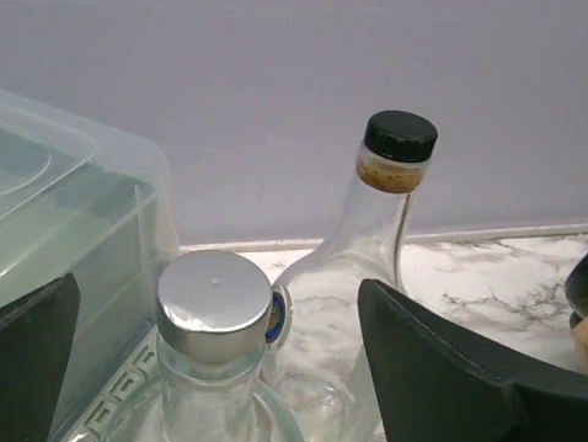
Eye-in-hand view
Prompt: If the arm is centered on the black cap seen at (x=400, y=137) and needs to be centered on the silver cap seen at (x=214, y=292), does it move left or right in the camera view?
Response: left

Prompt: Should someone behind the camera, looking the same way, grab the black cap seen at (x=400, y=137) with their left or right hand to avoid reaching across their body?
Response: right

